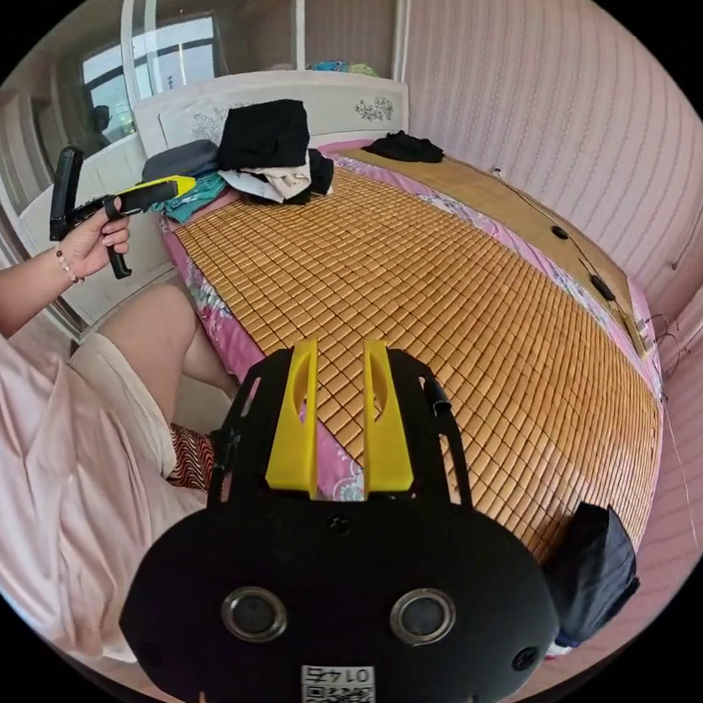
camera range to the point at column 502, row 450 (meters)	0.332
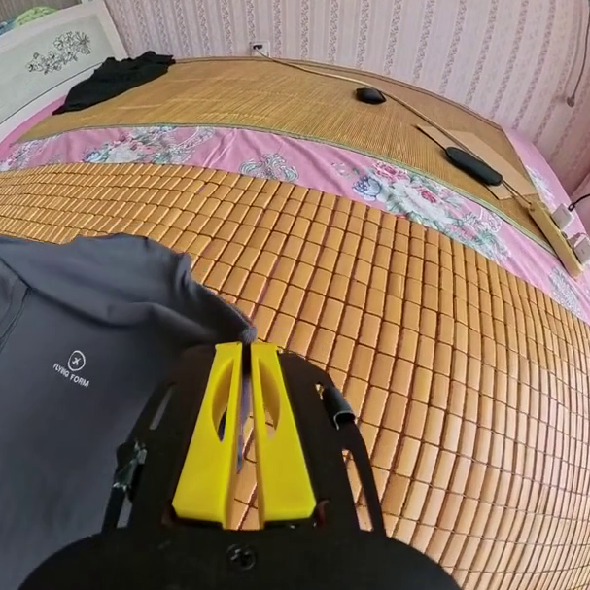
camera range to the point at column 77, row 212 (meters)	0.381
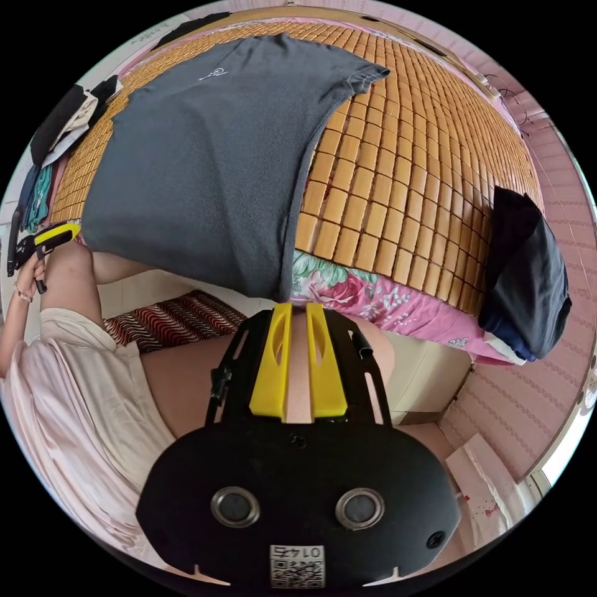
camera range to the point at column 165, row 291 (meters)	0.698
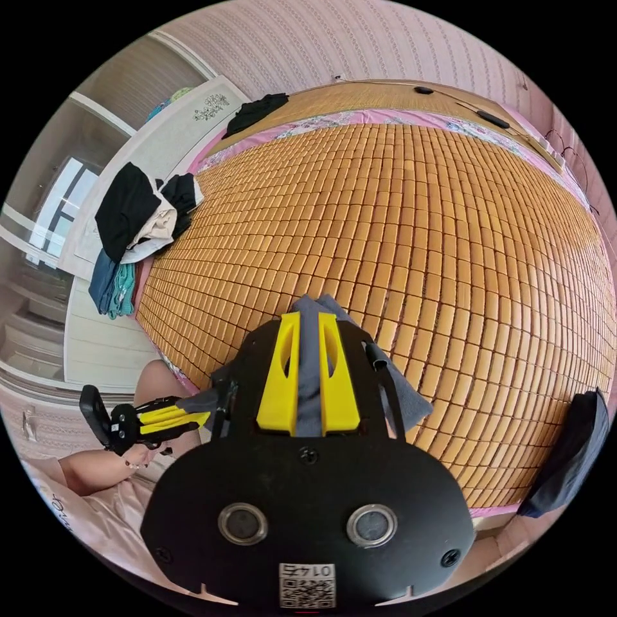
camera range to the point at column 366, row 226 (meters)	0.265
